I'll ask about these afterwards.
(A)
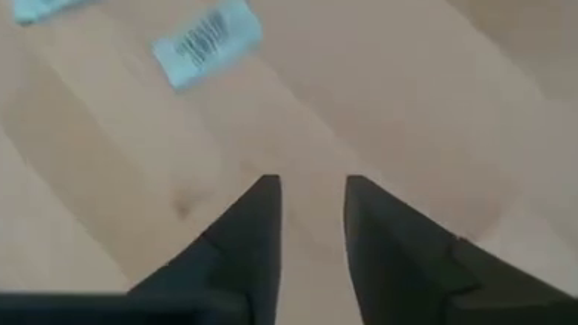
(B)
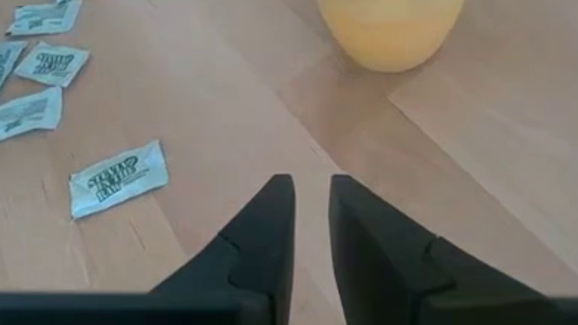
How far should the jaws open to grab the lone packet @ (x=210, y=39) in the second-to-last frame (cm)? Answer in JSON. {"answer_cm": 3.2}
